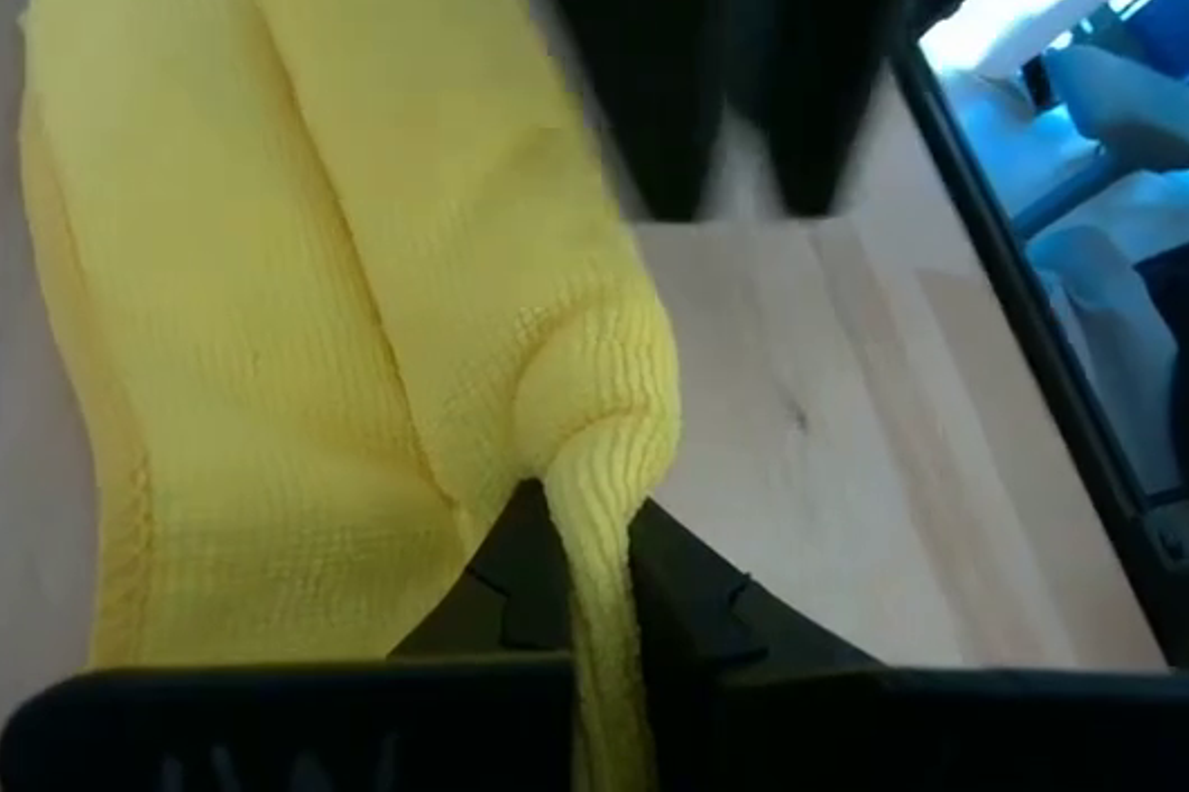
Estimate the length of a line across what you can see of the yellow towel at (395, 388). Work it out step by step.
Actual size ≈ 8.4 cm
Opposite edges: (77, 388), (674, 388)
Apparent size = 674 − 77 = 597 px
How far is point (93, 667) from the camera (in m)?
0.089
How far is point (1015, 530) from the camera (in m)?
0.197
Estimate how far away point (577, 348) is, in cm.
10.2
